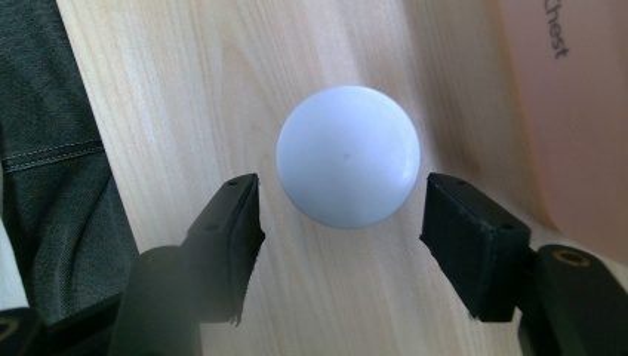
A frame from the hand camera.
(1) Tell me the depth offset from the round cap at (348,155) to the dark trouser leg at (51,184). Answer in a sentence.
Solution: The extra depth of the dark trouser leg at (51,184) over the round cap at (348,155) is 13.1 cm.
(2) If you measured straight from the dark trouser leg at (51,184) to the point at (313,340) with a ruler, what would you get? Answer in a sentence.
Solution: The direct distance between the dark trouser leg at (51,184) and the point at (313,340) works out to 21.0 cm.
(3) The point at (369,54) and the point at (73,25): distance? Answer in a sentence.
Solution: The distance separating the point at (369,54) and the point at (73,25) is roughly 13.5 cm.
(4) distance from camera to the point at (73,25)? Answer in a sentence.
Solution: From the lens, the point at (73,25) is about 14.6 cm away.
